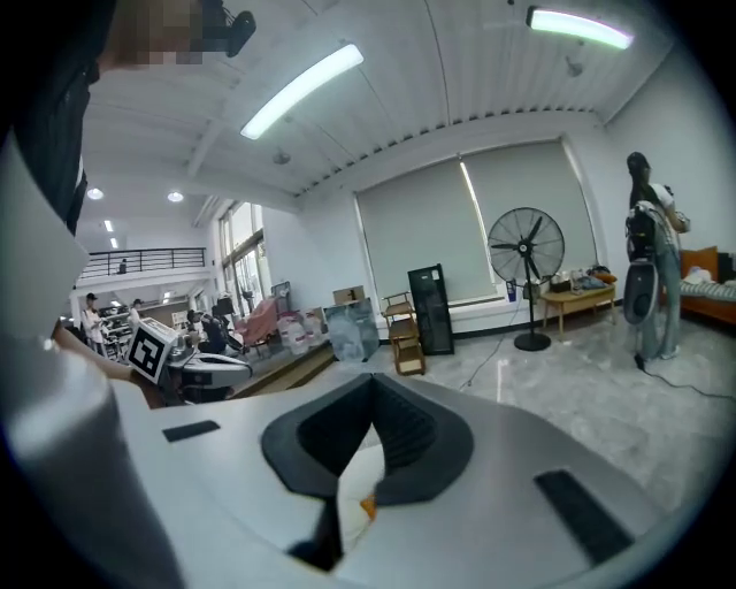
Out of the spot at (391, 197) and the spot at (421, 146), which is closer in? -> the spot at (421, 146)
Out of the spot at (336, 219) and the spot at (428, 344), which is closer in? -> the spot at (428, 344)
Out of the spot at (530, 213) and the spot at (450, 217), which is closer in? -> the spot at (530, 213)
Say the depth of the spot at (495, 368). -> 4.5 feet
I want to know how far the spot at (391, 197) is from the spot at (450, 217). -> 3.1 feet
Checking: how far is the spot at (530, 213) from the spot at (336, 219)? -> 8.7 feet
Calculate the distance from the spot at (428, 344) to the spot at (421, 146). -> 8.6 feet
